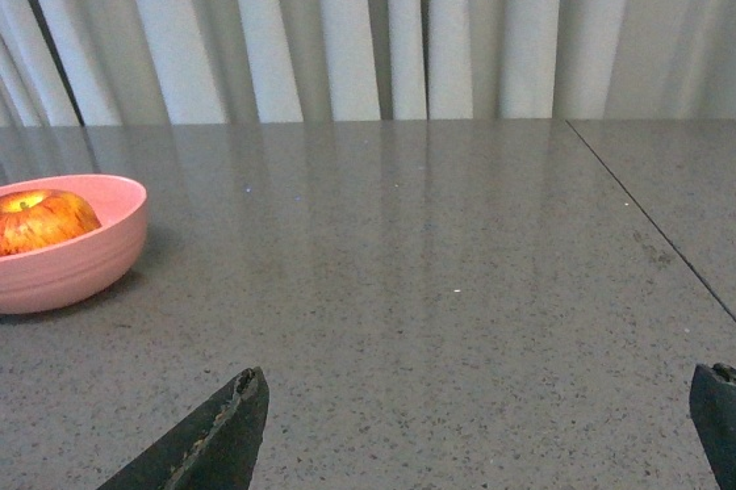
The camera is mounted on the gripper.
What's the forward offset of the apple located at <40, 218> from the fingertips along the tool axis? Approximately 21.3 cm.
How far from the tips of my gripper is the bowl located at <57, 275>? Looks like 29.3 cm.
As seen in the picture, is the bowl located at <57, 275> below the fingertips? No.
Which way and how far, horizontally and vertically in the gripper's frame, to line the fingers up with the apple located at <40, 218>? It's 24.4 cm left and 6.8 cm down.
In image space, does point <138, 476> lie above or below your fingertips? Point <138, 476> appears below the fingertips in the picture.
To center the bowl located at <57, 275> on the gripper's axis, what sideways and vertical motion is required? The gripper should go 21.7 cm left and 8.6 cm down.
